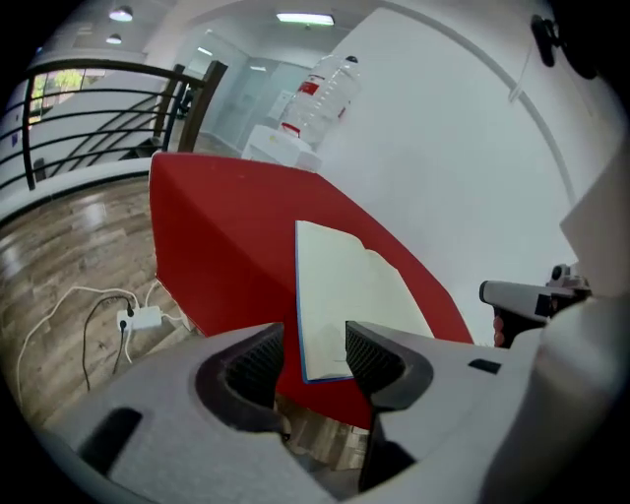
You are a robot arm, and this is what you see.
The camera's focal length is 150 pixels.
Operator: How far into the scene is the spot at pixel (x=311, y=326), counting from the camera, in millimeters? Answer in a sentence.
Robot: Looking through the camera, the spot at pixel (x=311, y=326) is about 119 mm away.
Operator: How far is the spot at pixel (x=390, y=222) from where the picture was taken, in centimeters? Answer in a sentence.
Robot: From the viewpoint of this photo, the spot at pixel (x=390, y=222) is 79.0 cm away.
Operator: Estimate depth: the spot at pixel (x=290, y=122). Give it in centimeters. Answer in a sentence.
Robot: The spot at pixel (x=290, y=122) has a depth from the camera of 56.2 cm.
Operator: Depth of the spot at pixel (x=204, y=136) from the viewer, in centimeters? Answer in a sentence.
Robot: Looking through the camera, the spot at pixel (x=204, y=136) is about 281.6 cm away.
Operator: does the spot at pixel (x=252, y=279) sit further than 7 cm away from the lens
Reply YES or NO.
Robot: YES
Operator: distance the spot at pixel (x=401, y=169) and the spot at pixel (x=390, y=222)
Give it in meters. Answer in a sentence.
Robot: Measured in 3D, the distance from the spot at pixel (x=401, y=169) to the spot at pixel (x=390, y=222) is 0.299 m.
